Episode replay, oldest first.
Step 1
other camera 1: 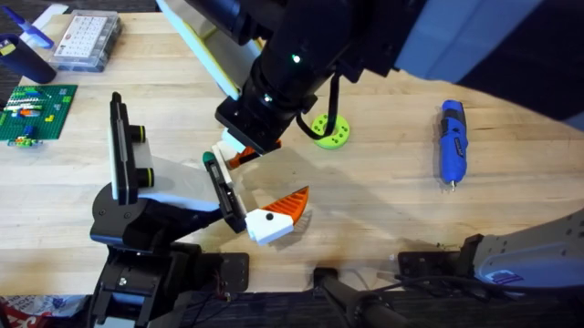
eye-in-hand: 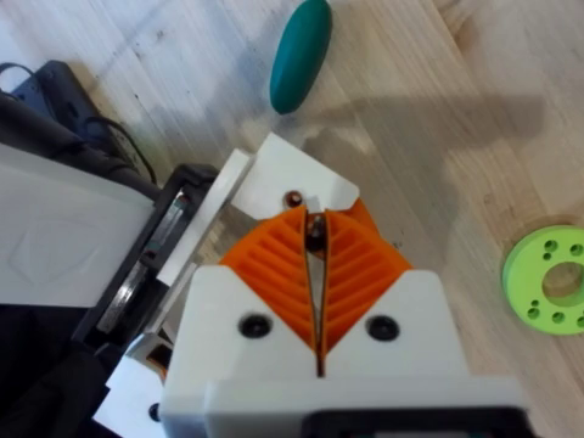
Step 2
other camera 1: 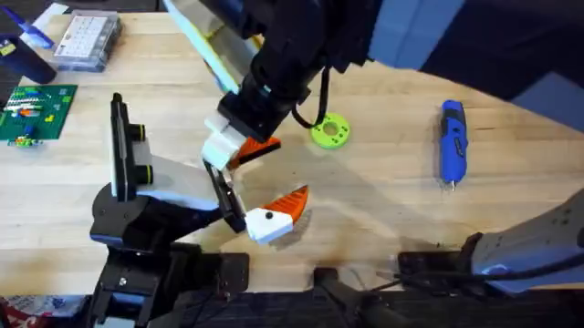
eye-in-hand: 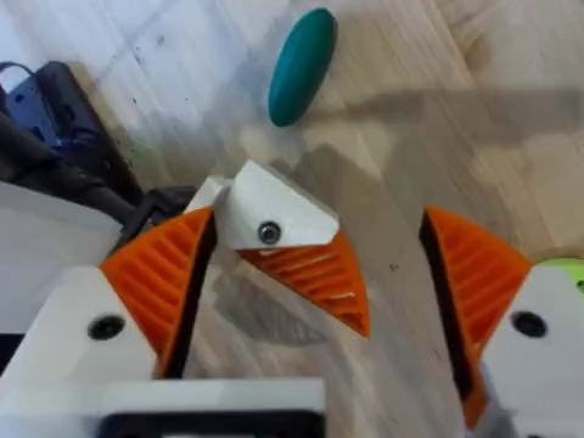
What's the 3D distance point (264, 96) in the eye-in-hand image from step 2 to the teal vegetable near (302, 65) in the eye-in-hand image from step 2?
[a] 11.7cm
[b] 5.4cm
[b] 5.4cm
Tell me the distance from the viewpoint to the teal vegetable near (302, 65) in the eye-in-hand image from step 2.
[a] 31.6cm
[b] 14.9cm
[a] 31.6cm
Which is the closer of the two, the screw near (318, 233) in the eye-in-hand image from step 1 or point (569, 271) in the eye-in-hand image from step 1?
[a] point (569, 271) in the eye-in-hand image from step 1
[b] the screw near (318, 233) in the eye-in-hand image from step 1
[b] the screw near (318, 233) in the eye-in-hand image from step 1
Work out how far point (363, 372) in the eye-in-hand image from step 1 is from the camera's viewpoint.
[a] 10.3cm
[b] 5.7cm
[a] 10.3cm
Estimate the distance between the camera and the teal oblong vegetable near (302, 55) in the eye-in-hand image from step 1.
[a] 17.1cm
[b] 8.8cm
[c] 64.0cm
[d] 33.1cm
[d] 33.1cm
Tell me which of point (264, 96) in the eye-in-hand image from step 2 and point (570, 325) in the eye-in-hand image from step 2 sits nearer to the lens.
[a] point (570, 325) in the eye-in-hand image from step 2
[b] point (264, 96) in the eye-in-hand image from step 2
[a] point (570, 325) in the eye-in-hand image from step 2
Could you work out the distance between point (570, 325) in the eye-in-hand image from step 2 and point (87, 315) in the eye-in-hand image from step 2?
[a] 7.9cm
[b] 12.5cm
[b] 12.5cm
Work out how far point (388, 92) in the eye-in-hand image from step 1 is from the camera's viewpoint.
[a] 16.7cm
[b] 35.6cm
[b] 35.6cm
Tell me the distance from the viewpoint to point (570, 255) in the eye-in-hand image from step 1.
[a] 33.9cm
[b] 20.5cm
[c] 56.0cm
[a] 33.9cm
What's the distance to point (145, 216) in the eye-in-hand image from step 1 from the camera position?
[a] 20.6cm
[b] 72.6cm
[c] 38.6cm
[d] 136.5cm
[a] 20.6cm
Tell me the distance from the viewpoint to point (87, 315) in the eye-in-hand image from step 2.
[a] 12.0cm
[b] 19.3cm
[a] 12.0cm
